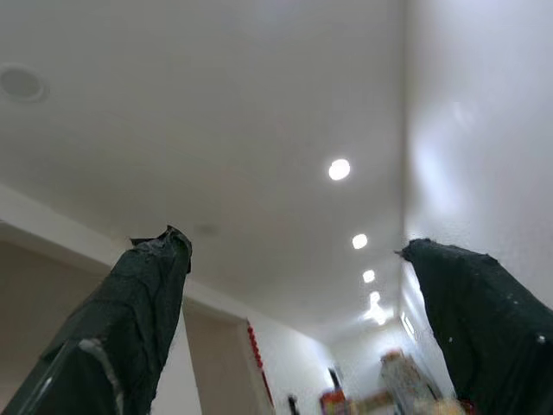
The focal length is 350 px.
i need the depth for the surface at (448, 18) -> 0.83 meters
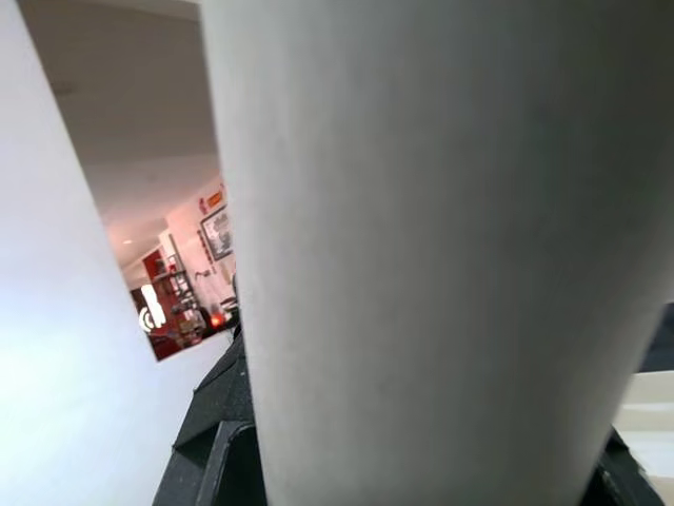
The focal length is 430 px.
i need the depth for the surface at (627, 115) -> 0.04 meters
